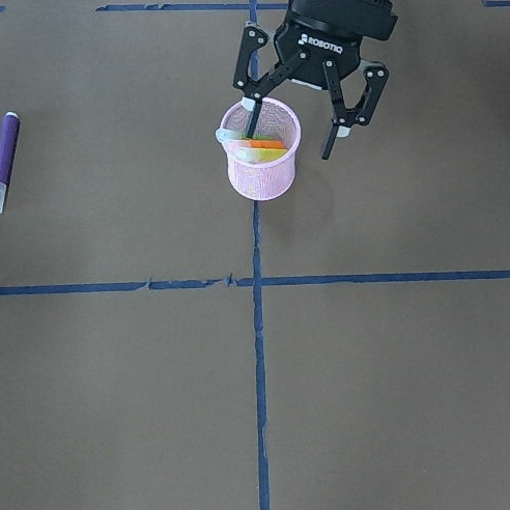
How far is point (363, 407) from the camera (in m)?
0.782
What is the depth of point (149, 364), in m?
0.790
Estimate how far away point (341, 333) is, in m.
0.814
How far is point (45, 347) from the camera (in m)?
0.793
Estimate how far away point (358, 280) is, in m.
0.840
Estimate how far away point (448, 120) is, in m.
0.934
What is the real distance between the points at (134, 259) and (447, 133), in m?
0.424
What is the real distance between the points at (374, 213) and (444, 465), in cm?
29.7
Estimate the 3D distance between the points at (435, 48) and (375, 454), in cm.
53.4
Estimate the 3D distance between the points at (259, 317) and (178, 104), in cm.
30.1
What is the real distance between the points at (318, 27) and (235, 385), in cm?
39.9
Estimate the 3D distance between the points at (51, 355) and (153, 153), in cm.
26.6
